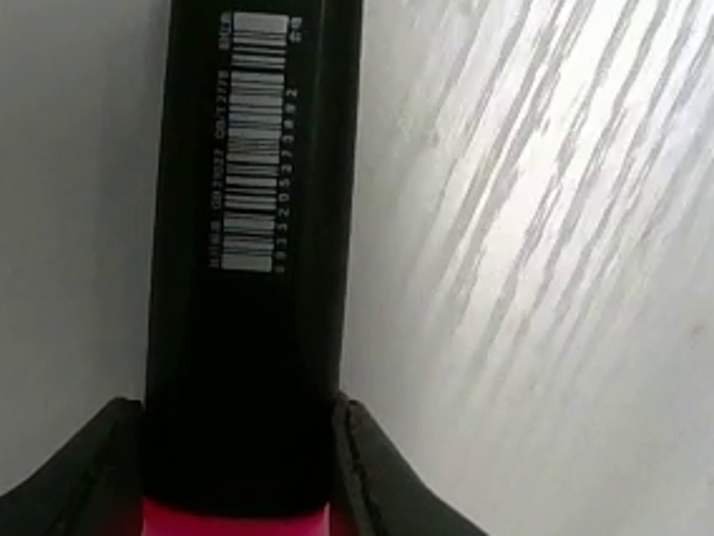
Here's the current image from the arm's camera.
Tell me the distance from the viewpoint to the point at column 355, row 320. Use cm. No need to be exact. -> 15
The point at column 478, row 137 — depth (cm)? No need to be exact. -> 14
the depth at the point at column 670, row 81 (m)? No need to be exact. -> 0.14
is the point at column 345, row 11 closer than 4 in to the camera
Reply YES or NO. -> NO
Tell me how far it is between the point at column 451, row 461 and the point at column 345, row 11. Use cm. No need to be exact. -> 7
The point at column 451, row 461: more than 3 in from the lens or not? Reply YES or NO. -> YES
